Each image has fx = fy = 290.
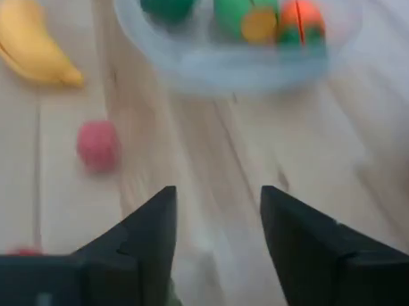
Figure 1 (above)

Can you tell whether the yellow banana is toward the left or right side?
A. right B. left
B. left
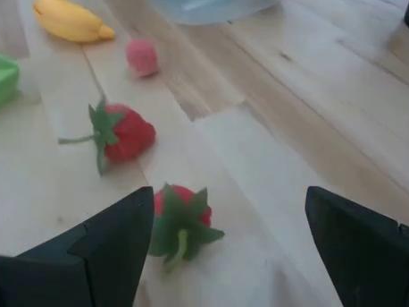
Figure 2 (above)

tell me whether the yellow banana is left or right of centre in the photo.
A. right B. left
B. left
